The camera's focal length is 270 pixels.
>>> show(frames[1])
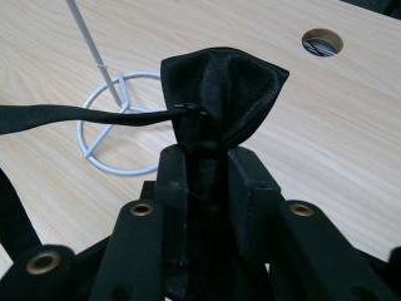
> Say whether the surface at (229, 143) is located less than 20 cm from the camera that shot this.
yep
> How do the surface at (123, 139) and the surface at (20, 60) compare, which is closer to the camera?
the surface at (123, 139)
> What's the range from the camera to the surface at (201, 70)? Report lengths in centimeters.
10.0 cm
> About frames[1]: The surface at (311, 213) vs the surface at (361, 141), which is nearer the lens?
the surface at (311, 213)
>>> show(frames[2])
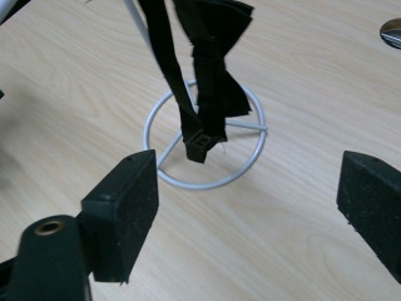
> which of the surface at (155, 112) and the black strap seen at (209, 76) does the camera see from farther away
the surface at (155, 112)
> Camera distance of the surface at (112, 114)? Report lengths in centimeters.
34.3 cm
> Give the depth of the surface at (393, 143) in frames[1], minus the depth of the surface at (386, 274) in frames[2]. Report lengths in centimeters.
8.4 cm
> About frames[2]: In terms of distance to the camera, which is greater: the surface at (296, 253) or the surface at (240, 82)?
the surface at (240, 82)
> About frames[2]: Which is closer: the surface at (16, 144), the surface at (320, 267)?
the surface at (320, 267)
